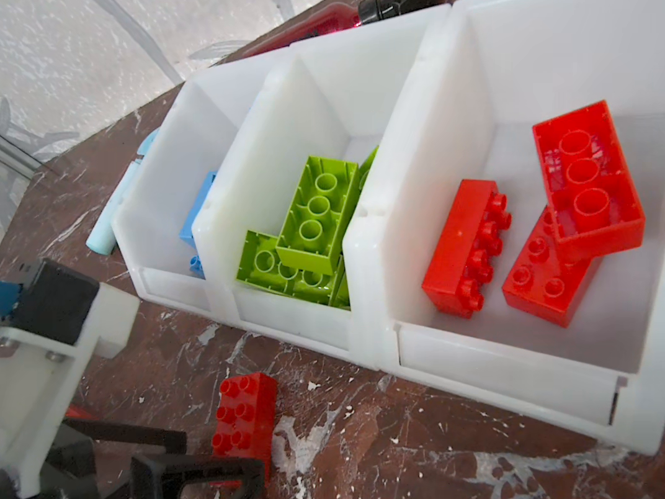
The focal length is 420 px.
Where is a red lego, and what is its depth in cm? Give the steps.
Location: (595, 203)
Edges: (571, 112), (606, 254)
Apparent size = √((606 − 571)² + (254 − 112)²) = 146 px
True size ≈ 6.7 cm
Distance = focal length × true size ÷ apparent size = 420 × 6.7 ÷ 146 = 19.3 cm
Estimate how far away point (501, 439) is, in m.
0.202
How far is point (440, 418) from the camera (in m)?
0.221
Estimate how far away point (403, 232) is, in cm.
19.6
